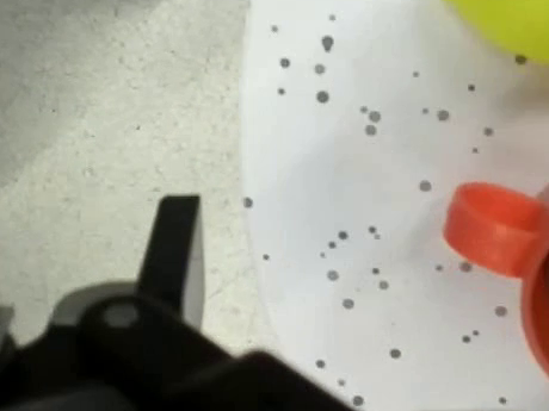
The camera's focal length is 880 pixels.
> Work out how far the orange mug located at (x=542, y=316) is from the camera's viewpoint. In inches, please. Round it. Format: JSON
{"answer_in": 8}
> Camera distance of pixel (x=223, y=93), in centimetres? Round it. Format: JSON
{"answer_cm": 81}
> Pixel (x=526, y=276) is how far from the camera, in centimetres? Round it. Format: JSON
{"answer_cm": 19}
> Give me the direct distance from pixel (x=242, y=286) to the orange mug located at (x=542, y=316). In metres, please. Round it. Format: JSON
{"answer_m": 0.69}
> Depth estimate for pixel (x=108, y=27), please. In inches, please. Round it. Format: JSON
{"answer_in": 32}
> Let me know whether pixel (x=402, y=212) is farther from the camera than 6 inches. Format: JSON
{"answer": true}
